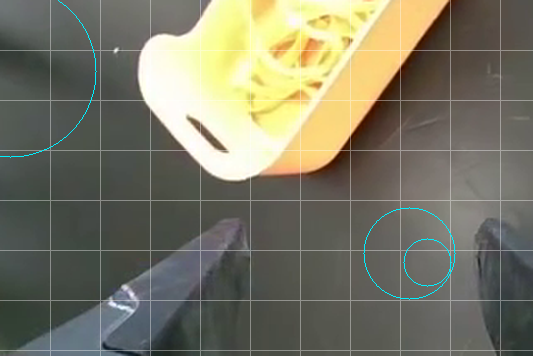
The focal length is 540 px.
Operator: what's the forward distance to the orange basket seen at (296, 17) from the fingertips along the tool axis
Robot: 17.8 centimeters
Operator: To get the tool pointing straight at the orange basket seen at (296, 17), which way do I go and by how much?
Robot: 2.2 centimeters left, then 2.6 centimeters up
